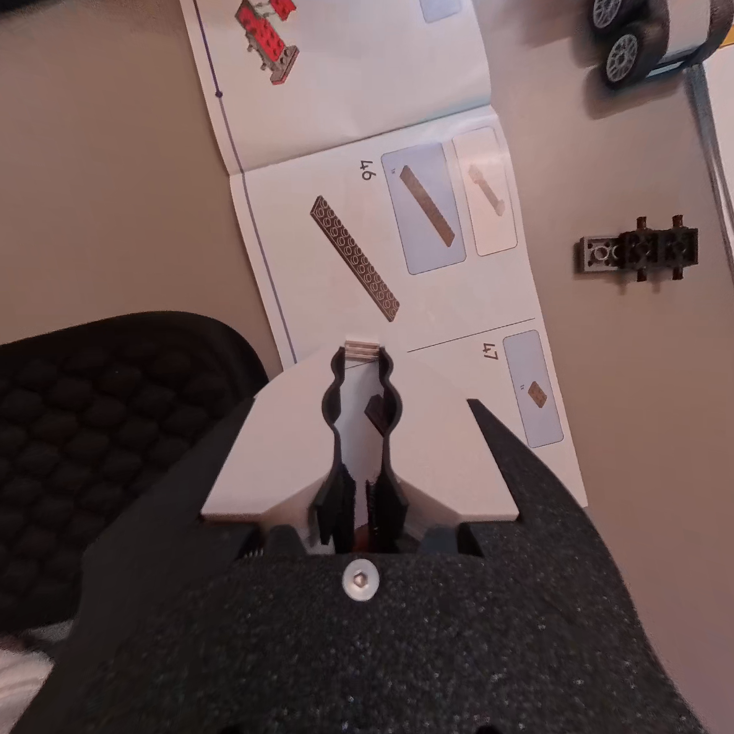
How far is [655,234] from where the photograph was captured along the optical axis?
13.8cm

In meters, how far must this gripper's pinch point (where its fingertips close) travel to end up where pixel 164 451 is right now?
0.096

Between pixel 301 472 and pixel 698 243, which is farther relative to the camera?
pixel 698 243

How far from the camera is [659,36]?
0.402ft

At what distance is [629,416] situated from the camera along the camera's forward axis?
148 mm

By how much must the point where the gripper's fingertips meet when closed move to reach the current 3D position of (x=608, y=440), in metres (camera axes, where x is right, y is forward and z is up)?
(0.119, 0.004, -0.044)

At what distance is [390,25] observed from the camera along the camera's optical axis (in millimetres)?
141

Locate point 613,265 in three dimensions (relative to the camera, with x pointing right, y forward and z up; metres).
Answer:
(0.114, 0.143, 0.047)

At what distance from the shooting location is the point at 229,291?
0.148 metres

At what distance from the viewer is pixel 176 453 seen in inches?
5.16

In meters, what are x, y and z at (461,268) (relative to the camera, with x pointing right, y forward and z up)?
(0.045, 0.146, 0.047)

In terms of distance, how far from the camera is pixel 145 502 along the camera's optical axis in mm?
65

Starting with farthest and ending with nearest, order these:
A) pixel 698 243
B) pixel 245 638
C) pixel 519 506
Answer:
pixel 698 243 → pixel 519 506 → pixel 245 638

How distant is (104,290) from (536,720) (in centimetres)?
20.0

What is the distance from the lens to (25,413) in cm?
13.0

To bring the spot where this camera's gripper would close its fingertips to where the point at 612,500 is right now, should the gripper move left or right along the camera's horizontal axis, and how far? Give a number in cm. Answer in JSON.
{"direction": "right", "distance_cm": 12.1}

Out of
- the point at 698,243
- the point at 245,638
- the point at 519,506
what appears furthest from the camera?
the point at 698,243

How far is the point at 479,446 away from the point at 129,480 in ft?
0.468

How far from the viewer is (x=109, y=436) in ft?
0.428

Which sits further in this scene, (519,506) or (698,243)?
(698,243)

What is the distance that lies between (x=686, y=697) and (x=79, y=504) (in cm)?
30.1

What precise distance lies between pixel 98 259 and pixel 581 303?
0.232m

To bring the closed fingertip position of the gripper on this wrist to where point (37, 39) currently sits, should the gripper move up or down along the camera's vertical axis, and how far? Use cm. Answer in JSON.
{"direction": "up", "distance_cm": 14.4}

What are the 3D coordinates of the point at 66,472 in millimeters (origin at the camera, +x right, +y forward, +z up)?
(-128, 131, -45)

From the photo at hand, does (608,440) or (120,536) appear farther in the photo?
(608,440)

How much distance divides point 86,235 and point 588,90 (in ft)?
0.805

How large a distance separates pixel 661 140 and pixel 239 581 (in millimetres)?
231
